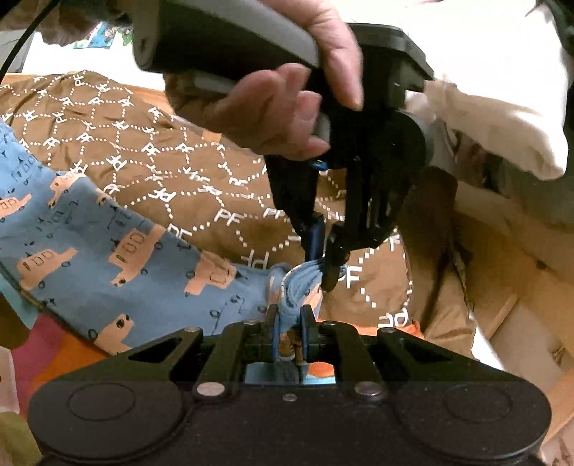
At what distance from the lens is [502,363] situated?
22.5 cm

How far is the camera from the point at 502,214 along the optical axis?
33.7cm

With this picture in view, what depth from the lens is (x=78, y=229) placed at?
0.793 feet

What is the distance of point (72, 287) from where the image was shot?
0.18 m

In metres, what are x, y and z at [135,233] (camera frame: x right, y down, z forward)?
(-0.174, -0.015, 0.264)

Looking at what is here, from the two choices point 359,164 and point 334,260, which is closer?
point 359,164

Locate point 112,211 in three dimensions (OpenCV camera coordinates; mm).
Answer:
(-216, -43, 271)

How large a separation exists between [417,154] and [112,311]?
0.24m

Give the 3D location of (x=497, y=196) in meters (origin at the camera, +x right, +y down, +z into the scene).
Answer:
(0.367, -0.090, 0.366)

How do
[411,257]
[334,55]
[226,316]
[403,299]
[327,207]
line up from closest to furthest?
[334,55]
[226,316]
[403,299]
[411,257]
[327,207]

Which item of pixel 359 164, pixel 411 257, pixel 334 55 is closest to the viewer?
pixel 334 55

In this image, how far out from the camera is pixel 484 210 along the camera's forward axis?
380 millimetres

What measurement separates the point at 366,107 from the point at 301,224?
91mm

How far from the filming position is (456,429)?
0.121 ft

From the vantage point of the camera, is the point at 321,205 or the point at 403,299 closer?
the point at 403,299

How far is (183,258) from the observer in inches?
10.49

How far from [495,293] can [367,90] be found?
330mm

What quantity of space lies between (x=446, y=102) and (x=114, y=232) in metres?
0.37

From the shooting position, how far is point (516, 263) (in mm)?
269

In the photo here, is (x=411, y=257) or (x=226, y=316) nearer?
(x=226, y=316)

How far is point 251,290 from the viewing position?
250mm

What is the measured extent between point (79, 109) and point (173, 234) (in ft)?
1.37
